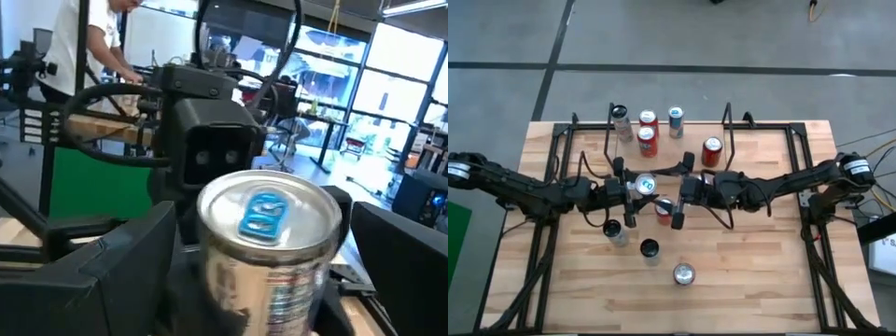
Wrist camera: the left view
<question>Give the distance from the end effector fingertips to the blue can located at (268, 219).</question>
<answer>3mm</answer>
